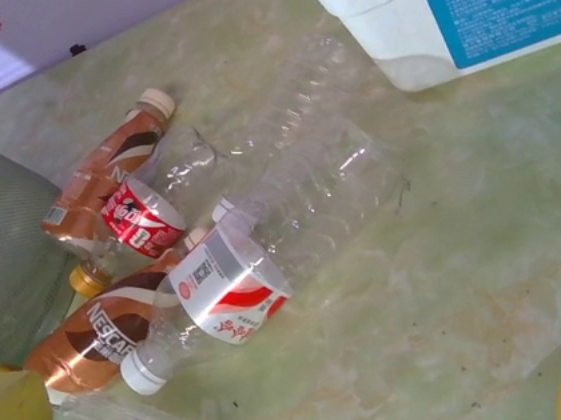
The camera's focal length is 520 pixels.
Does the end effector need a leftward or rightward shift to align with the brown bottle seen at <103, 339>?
Left for the brown bottle seen at <103, 339>.
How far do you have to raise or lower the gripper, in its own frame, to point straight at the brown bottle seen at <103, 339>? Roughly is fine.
You'd move 0.18m down.
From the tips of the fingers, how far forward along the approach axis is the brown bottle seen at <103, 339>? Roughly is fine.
0.21m or so.
